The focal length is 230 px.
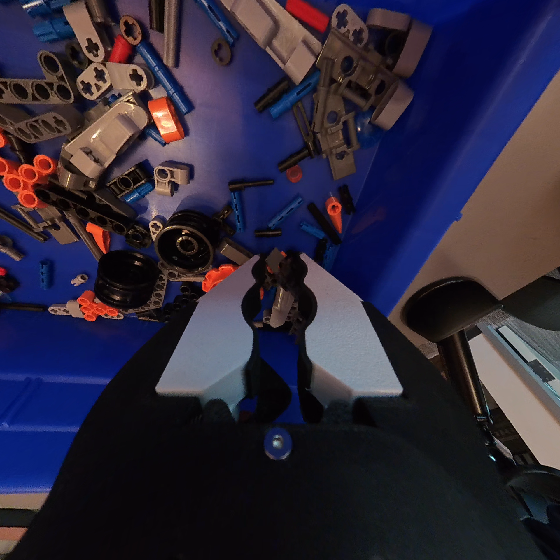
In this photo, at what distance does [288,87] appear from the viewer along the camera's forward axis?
9.7cm

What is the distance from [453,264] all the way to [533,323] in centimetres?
46.3

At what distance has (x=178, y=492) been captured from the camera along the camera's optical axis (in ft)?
0.140

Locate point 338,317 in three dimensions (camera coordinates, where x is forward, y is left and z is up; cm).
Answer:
(8.7, -2.2, -1.4)

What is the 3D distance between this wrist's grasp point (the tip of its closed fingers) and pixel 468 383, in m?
0.252

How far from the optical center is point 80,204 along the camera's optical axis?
0.364 ft

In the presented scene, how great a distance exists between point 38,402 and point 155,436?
139 mm

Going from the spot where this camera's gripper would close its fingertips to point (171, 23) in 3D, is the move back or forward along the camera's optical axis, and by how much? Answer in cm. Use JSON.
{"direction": "back", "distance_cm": 6.8}

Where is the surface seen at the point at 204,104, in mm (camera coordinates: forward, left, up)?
(102, 33, 76)

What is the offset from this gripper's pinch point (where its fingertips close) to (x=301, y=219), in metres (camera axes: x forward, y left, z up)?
(-0.014, -0.013, 0.020)

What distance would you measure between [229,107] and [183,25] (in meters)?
0.028

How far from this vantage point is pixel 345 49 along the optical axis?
88 mm

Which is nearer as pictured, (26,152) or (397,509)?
(397,509)

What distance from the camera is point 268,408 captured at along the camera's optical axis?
13.9cm

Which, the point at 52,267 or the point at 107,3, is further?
the point at 52,267

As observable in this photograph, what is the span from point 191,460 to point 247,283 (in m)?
0.068

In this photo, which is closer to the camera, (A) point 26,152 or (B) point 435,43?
(B) point 435,43

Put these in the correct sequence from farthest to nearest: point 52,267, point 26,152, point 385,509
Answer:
point 52,267
point 26,152
point 385,509

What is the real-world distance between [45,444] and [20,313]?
99mm

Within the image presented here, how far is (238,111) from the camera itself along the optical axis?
104 millimetres

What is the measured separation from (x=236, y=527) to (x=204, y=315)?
0.197ft

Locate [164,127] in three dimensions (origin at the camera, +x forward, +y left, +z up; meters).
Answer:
(0.100, 0.049, 0.065)

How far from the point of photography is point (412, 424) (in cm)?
5.6

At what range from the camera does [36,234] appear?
0.132 m

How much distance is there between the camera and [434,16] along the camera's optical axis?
8.1cm

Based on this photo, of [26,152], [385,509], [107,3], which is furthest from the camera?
[26,152]

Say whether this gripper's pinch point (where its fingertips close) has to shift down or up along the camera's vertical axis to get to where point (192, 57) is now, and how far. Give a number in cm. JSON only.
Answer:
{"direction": "up", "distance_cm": 7.2}
